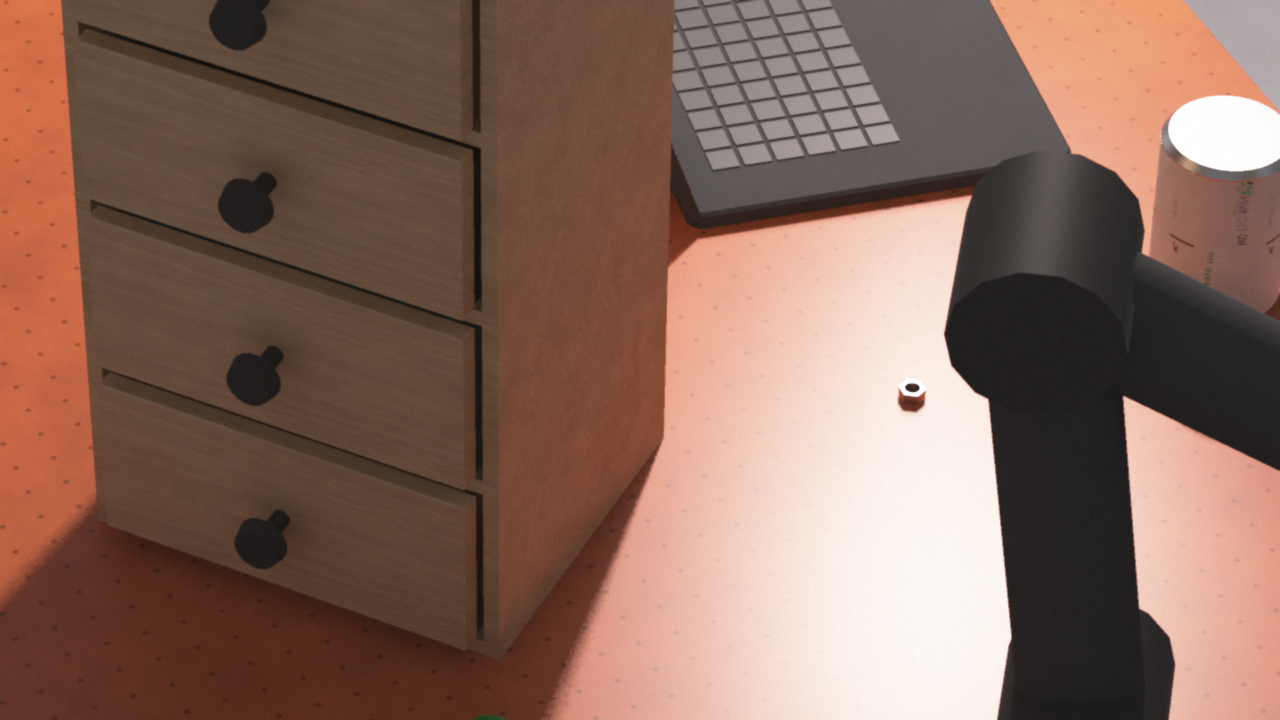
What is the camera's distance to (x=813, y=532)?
106.50 inches

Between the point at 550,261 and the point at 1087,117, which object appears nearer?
the point at 550,261

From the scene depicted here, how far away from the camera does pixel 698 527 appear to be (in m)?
2.71

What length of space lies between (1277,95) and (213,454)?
5.815 feet

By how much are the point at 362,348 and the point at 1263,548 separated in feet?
1.67

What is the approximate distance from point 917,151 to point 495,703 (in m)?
0.50

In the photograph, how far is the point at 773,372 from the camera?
2.80 m

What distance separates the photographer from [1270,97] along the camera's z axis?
4.20m

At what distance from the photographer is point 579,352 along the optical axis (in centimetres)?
260.0

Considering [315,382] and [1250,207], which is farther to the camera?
[1250,207]

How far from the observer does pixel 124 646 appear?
2631 mm

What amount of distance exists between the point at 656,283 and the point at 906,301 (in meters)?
0.22

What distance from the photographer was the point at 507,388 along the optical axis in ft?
8.27

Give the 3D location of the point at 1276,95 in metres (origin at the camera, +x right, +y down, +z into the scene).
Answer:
(0.520, -0.216, 4.205)

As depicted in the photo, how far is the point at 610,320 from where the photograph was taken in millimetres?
2628

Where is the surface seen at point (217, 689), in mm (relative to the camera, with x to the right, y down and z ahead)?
(-214, 167, 2608)

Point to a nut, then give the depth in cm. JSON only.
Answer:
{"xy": [912, 387], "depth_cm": 279.1}

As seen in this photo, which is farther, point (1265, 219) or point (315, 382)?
point (1265, 219)
